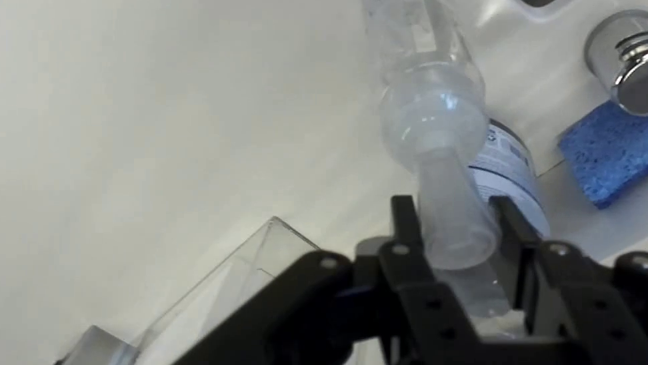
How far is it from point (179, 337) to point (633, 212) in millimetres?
377

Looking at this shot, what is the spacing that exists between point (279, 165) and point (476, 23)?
184 mm

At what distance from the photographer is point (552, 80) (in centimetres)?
30.6

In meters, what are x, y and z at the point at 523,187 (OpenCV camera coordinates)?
(0.116, 0.003, 0.276)

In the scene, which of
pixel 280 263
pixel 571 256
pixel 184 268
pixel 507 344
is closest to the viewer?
pixel 507 344

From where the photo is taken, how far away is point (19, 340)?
0.66 meters

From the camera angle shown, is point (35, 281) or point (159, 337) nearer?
point (159, 337)

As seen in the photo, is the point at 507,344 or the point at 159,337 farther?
the point at 159,337

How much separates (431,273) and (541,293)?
0.091ft

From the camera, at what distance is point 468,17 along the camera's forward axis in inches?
11.64

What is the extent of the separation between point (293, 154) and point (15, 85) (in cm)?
22.9

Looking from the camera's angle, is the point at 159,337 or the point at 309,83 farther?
the point at 159,337

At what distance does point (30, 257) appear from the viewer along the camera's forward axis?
0.55 m

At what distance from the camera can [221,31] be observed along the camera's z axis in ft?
1.12

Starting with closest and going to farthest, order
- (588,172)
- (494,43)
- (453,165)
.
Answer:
(453,165)
(588,172)
(494,43)

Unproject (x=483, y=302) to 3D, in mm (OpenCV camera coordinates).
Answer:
(75, 56, 225)

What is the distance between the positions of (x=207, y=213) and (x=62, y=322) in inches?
11.79

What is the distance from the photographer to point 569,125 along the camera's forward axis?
32.2 centimetres

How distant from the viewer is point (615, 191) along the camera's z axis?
0.27 meters

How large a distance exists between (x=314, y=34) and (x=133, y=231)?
0.28 metres

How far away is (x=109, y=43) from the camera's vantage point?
367mm

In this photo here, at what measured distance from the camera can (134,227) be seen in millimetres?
481

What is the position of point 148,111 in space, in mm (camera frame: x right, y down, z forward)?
(-137, -56, 395)
